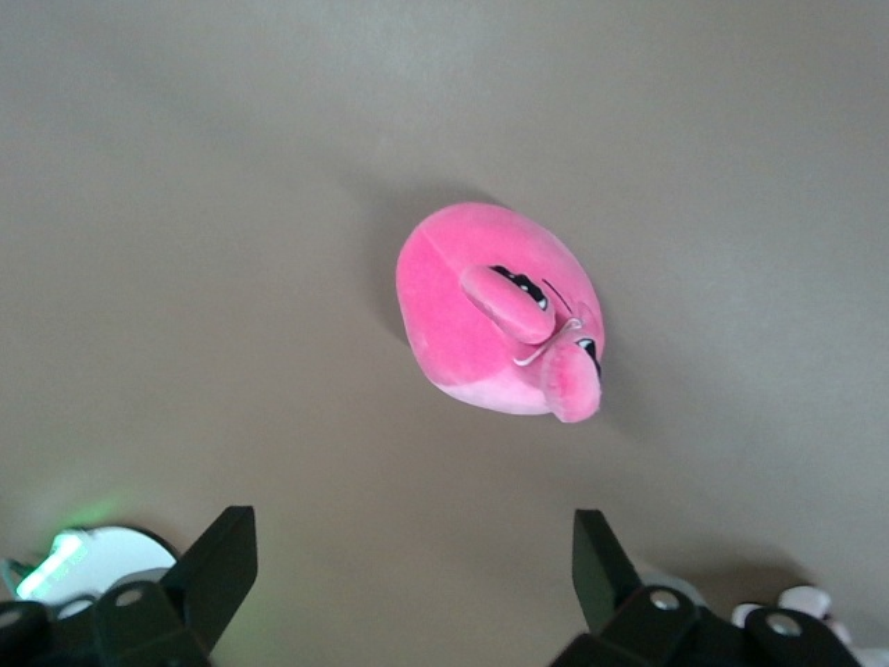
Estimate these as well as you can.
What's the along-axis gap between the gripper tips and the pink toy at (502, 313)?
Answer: about 144 millimetres
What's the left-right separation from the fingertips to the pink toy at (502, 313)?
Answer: right by 40 millimetres
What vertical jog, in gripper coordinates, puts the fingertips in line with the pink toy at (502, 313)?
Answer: up by 64 millimetres
